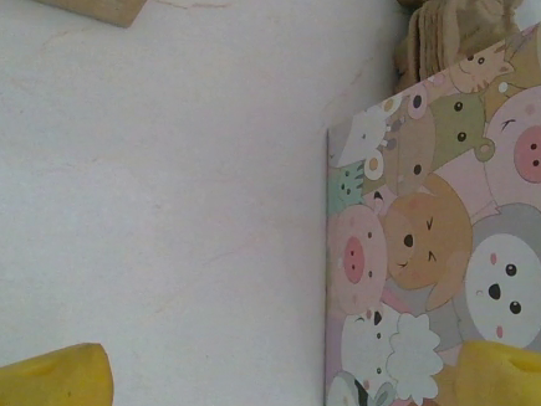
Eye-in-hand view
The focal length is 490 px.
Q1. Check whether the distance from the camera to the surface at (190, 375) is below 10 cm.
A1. no

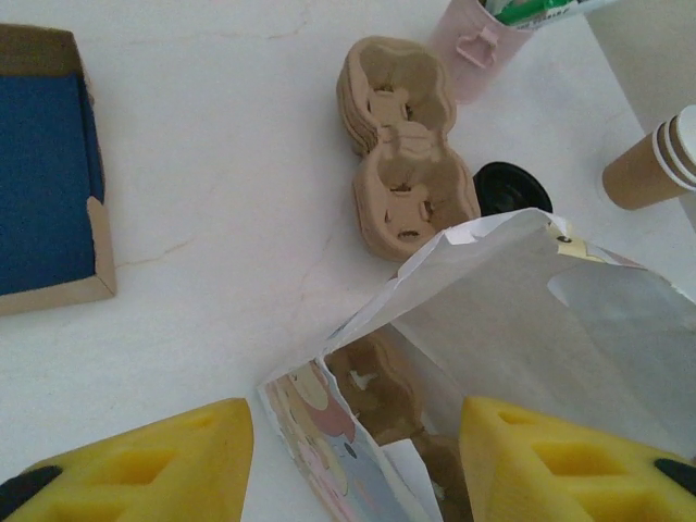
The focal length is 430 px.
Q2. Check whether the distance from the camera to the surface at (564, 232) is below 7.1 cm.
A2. no

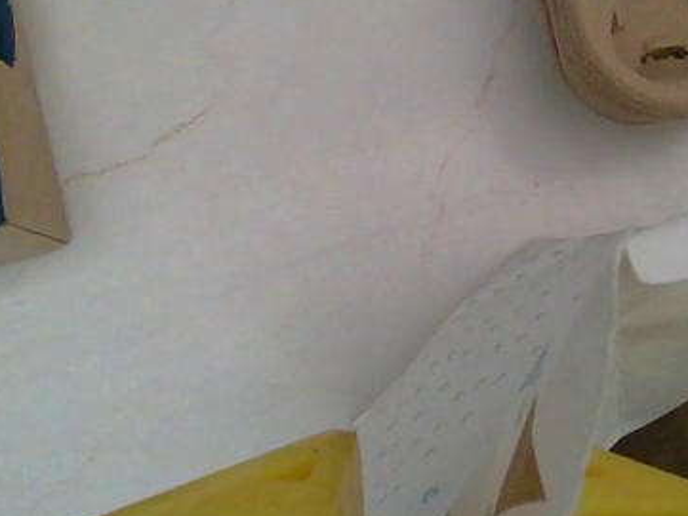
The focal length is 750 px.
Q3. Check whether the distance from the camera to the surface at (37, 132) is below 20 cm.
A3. no

